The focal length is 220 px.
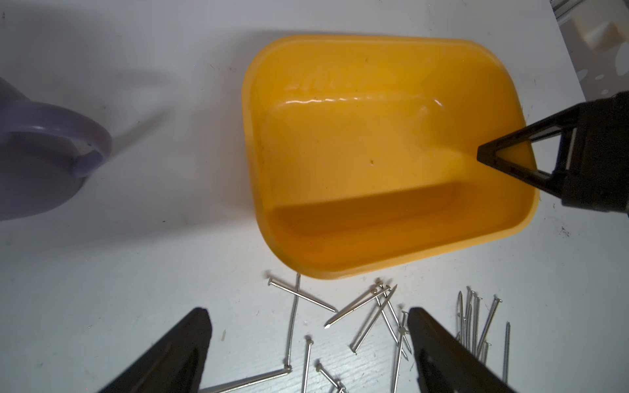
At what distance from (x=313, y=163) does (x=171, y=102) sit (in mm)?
143

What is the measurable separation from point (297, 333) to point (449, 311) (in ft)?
0.577

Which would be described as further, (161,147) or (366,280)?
(366,280)

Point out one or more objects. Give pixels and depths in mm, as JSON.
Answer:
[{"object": "thin dark-grey metal nails", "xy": [357, 307], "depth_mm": 214}]

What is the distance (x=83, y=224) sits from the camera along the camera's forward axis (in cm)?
17.0

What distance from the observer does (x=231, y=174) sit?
0.684ft

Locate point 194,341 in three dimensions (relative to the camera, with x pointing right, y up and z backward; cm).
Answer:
(-4.4, -5.3, -8.4)

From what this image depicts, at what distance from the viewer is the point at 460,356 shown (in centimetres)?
6.6

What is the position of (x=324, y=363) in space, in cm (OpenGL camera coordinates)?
(1.3, -14.6, -20.1)

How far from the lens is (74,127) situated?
0.350 ft

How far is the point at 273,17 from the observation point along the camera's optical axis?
0.837ft

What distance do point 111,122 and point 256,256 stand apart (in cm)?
16.4

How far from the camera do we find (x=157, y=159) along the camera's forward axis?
0.193 m

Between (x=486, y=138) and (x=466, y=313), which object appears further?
(x=466, y=313)

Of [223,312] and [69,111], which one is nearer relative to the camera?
[69,111]

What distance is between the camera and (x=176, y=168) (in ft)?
0.643

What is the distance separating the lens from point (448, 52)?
0.209m

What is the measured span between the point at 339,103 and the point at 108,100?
0.212m
